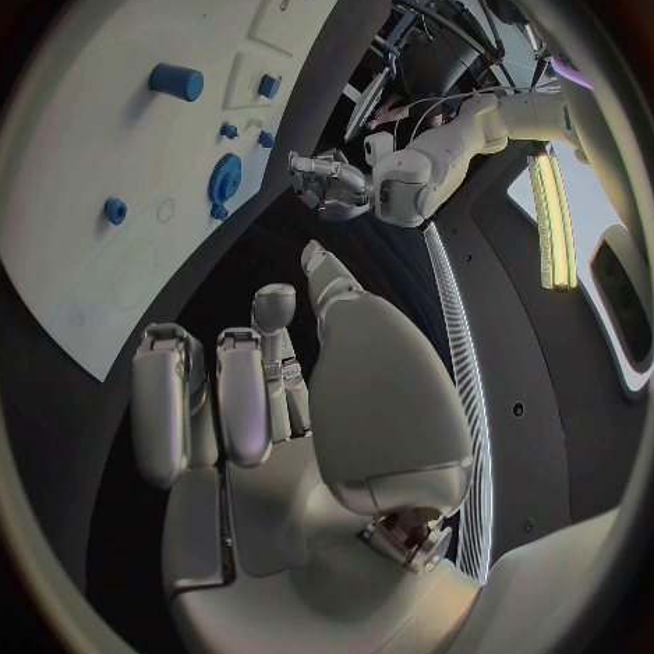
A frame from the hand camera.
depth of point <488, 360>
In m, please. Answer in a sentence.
The range from the camera to point <488, 360> is 1.244 m.
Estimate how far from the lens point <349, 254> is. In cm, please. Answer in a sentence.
The distance from the camera to point <349, 254> is 115.5 cm.
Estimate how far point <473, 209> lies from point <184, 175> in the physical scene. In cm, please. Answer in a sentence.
The distance from point <184, 175> to point <473, 209> is 312.8 cm.
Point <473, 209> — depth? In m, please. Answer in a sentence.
Point <473, 209> lies at roughly 2.001 m from the camera.
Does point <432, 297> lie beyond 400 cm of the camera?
no
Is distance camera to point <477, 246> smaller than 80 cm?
no
